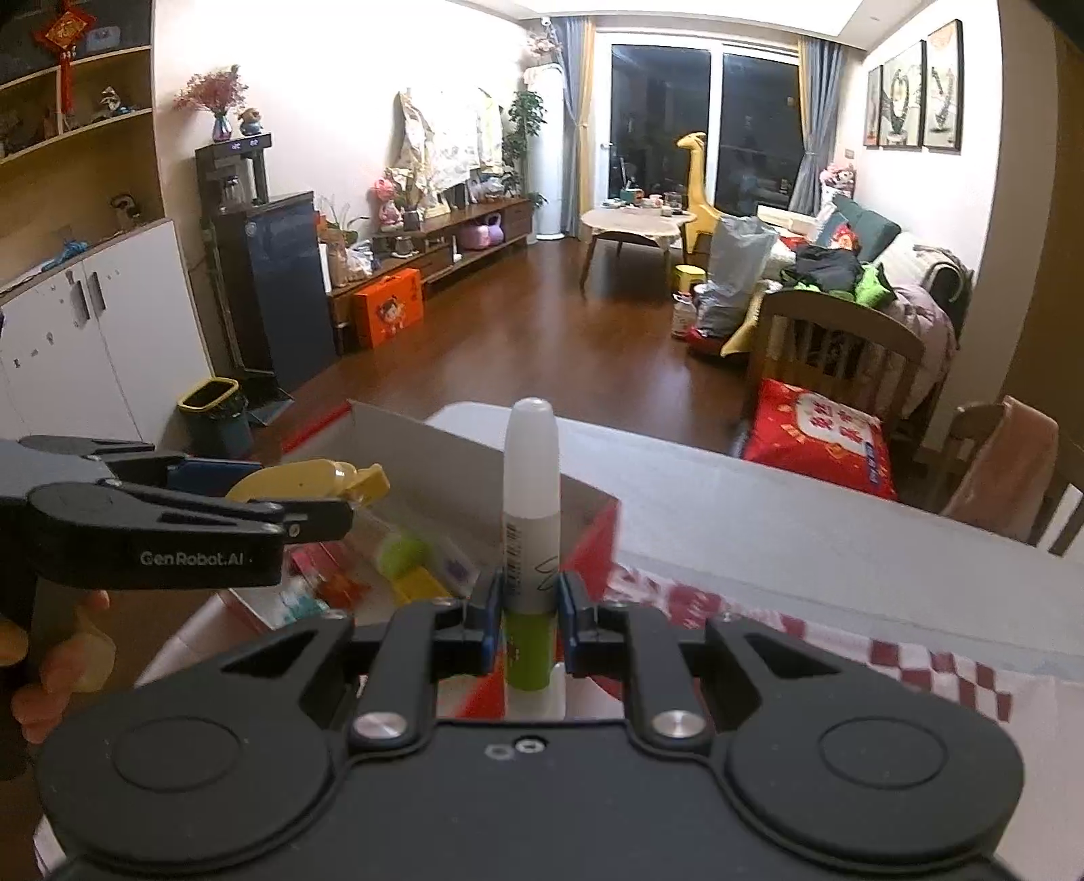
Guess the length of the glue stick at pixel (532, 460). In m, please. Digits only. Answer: 0.08
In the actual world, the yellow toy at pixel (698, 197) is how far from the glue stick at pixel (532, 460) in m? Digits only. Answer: 4.56
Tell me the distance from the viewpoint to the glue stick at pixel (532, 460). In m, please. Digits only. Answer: 0.13
